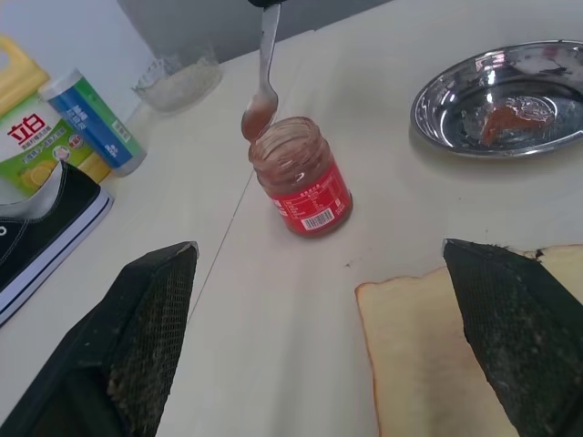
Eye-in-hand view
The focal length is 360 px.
[INFO] the surface at (552, 370) camera range: 6 centimeters
[INFO] the surface at (406, 247) distance from viewpoint: 24 centimeters
[INFO] nearer item, the surface at (102, 108) vs the surface at (509, 318): The surface at (509, 318)
[INFO] the surface at (352, 215) depth estimate: 28 centimeters
[INFO] the surface at (27, 179)/the surface at (261, 111) farther from lens: The surface at (27, 179)
[INFO] direct distance the surface at (352, 215)–the surface at (406, 247): 5 centimeters
